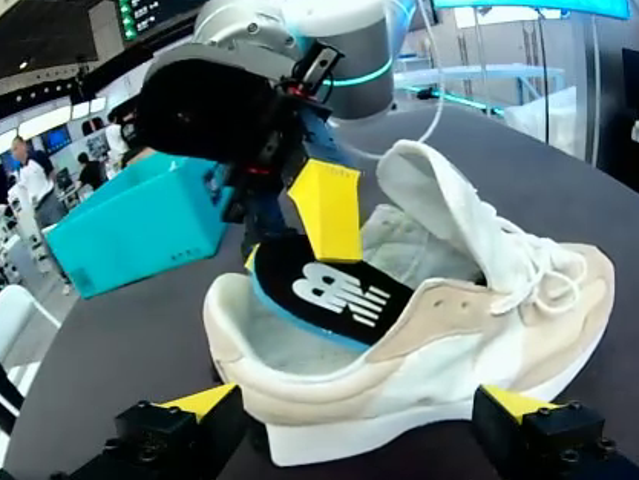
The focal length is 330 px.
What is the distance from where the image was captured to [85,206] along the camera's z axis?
530mm

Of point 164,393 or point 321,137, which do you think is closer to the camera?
point 321,137

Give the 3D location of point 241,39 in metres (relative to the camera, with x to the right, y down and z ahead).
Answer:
(-0.065, -0.156, 0.213)

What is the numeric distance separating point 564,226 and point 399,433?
308mm

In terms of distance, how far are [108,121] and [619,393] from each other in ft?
25.202

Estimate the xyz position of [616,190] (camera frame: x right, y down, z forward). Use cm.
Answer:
(43.8, -8.8, 33.0)

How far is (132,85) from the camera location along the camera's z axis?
5890mm

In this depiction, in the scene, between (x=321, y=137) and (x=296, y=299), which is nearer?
(x=296, y=299)

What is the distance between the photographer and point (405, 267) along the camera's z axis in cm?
19.1

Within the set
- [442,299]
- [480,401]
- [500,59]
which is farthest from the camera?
[500,59]

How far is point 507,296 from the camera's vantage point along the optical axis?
0.430 feet

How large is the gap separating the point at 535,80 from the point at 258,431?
10.559ft

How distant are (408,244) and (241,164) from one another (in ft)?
0.372

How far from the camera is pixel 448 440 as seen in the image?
162 mm

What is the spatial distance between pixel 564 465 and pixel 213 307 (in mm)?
150

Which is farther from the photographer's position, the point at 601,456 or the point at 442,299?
the point at 442,299

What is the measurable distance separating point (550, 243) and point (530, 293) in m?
0.045

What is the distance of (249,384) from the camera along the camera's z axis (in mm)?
143

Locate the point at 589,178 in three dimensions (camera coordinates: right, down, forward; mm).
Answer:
(420, -110, 376)

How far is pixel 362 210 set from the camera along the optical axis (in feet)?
1.477

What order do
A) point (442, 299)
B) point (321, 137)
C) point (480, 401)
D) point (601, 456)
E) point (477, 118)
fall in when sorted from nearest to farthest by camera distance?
point (601, 456)
point (480, 401)
point (442, 299)
point (321, 137)
point (477, 118)

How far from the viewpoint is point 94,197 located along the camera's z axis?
1.860ft

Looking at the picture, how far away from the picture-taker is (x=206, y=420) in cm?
7.5
